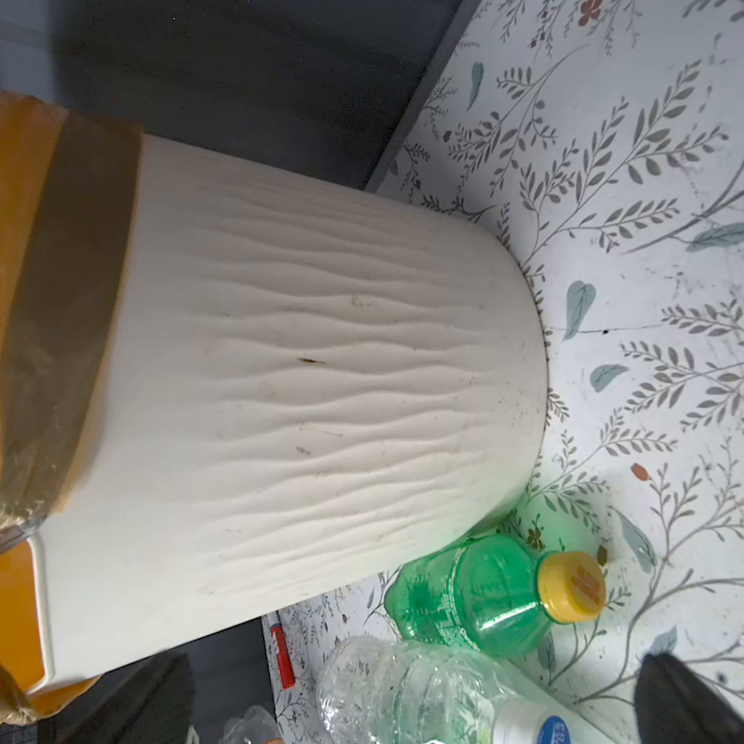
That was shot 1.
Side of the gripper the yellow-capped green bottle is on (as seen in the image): right
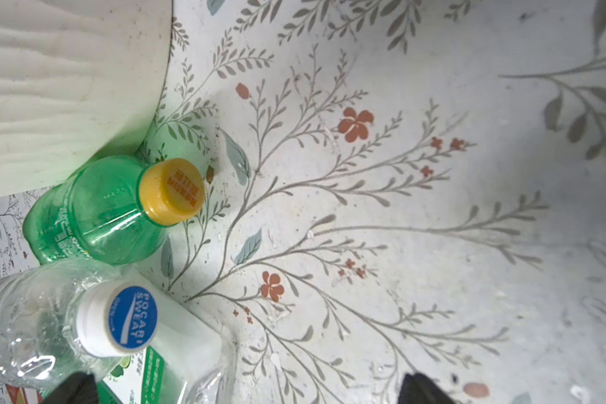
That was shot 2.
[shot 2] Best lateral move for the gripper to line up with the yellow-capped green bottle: left.
